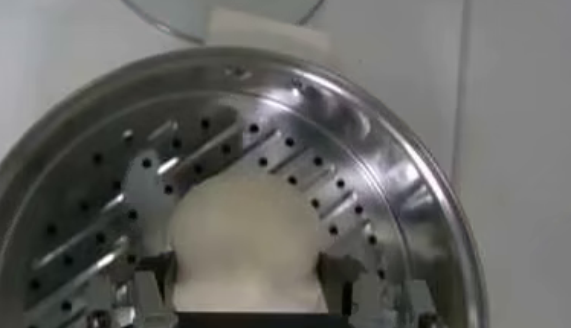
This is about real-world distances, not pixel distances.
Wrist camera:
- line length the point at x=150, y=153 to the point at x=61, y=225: 74 millimetres
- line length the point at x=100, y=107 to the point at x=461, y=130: 428 millimetres
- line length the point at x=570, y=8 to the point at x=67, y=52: 611 millimetres
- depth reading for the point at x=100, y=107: 280 millimetres
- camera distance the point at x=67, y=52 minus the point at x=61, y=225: 168 millimetres
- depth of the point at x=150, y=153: 332 millimetres
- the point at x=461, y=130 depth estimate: 583 millimetres
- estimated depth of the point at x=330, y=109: 340 millimetres
